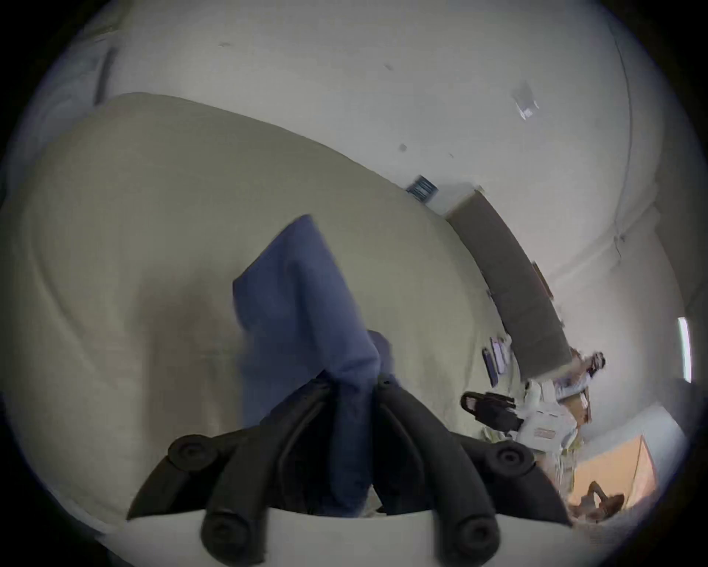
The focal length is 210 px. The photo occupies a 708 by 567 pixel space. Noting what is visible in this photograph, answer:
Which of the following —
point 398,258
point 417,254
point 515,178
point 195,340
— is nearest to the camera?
point 195,340

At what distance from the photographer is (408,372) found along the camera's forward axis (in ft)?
1.286

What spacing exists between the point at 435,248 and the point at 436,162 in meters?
0.583

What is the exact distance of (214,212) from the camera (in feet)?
0.997

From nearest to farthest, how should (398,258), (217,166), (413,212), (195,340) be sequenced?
(195,340) → (217,166) → (398,258) → (413,212)

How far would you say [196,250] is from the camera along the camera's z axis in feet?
0.835

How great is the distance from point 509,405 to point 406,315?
0.299 meters

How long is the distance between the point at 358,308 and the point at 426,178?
1.045m

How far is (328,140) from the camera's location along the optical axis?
810 mm

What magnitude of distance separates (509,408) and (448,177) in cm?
125.3

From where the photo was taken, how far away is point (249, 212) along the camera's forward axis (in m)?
0.355

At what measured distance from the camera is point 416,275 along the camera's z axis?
0.604m

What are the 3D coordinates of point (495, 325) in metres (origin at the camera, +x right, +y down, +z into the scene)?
(0.636, 0.187, 0.800)

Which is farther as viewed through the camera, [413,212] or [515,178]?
[515,178]

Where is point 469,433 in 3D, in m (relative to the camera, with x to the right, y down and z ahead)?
(0.308, 0.397, 0.411)

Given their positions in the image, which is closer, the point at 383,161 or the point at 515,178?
the point at 383,161

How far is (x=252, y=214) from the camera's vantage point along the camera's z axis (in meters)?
0.355

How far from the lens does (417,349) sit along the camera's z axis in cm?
44.4

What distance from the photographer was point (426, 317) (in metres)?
0.524

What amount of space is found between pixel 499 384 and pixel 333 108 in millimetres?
1306

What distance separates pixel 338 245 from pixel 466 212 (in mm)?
1077

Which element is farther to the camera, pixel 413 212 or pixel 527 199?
pixel 527 199

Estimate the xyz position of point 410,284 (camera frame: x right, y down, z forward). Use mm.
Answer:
(154, 1, 558)
